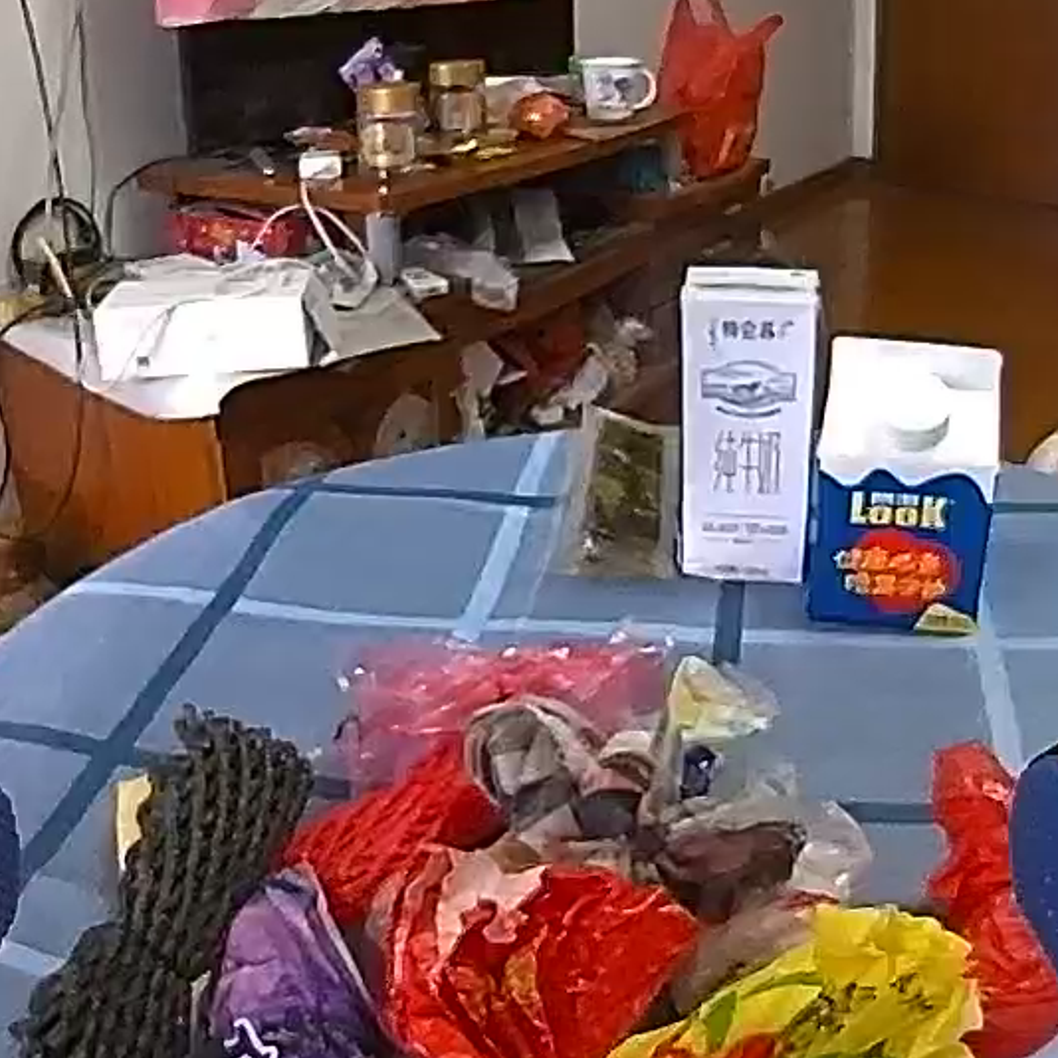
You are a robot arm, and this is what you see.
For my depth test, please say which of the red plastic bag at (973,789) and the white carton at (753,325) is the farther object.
The white carton.
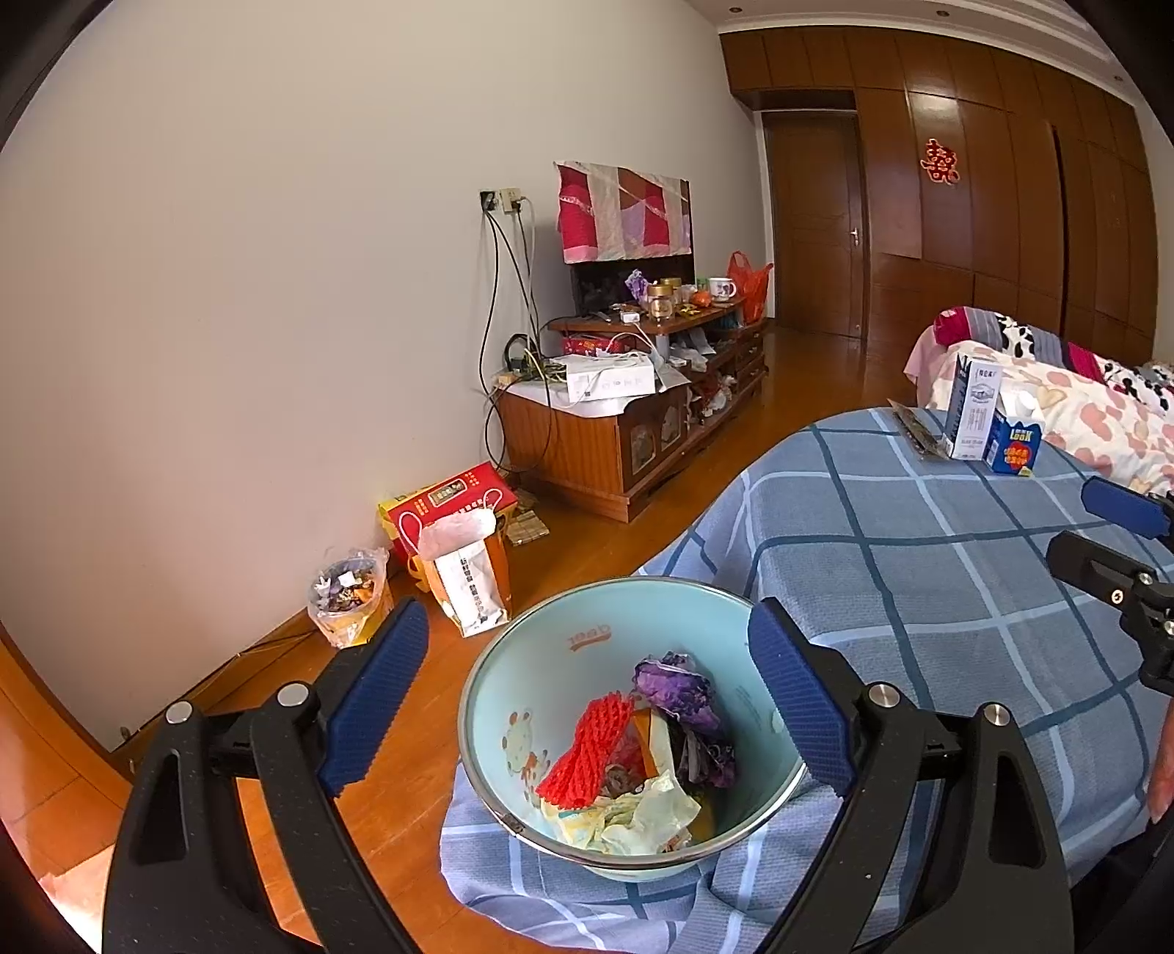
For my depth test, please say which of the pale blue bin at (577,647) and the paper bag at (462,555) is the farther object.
The paper bag.
